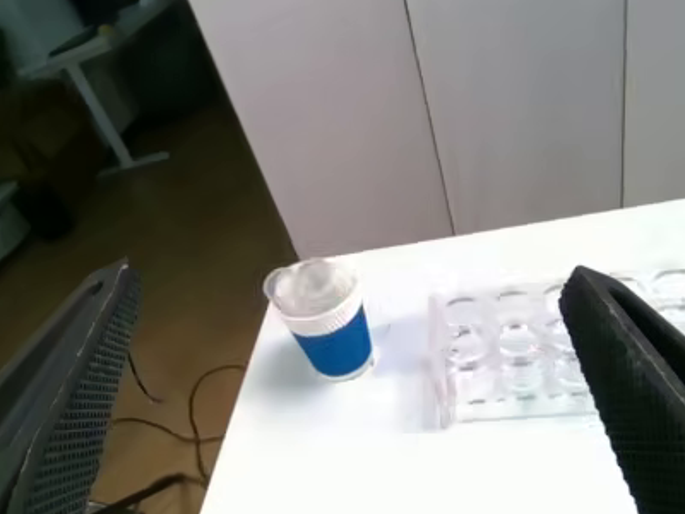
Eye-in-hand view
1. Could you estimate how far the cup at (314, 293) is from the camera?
49.2 centimeters
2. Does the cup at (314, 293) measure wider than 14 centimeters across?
No
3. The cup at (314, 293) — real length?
11.5 centimeters
